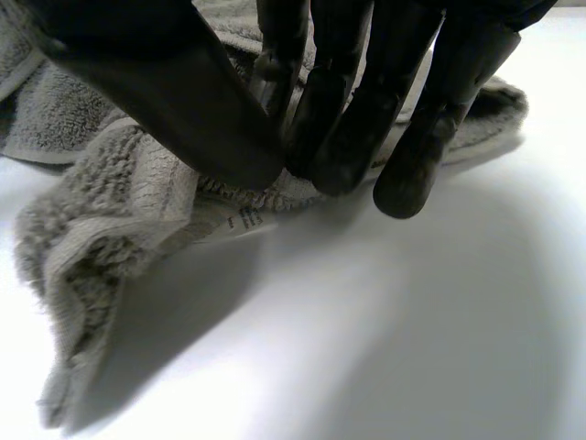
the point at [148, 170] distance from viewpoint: 12.3 cm
